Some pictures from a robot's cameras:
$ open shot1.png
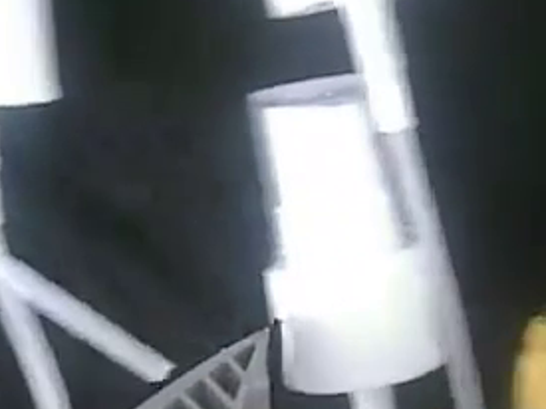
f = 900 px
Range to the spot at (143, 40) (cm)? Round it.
14 cm.

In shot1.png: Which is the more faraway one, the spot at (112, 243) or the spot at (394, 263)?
The spot at (112, 243).

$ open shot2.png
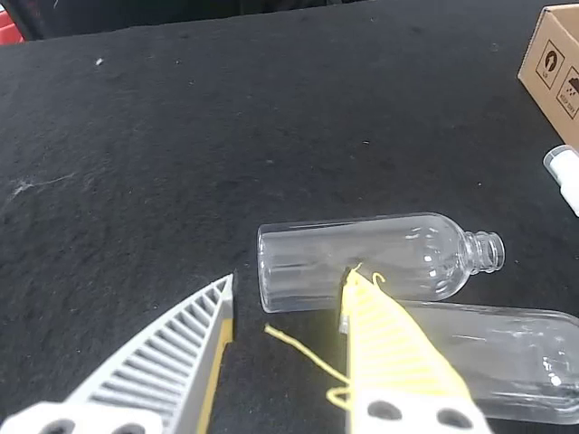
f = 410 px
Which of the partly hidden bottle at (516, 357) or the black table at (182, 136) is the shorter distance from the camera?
The partly hidden bottle.

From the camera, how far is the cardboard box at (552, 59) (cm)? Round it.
27 cm.

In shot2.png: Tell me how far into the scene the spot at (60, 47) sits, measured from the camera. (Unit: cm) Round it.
40 cm.

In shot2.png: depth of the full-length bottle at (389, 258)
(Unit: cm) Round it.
21 cm.

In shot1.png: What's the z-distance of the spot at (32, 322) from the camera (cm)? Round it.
15 cm.

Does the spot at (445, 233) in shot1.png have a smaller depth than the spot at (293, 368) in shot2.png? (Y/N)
Y.

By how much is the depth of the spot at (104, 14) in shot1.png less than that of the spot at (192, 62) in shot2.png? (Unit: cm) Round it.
22 cm.

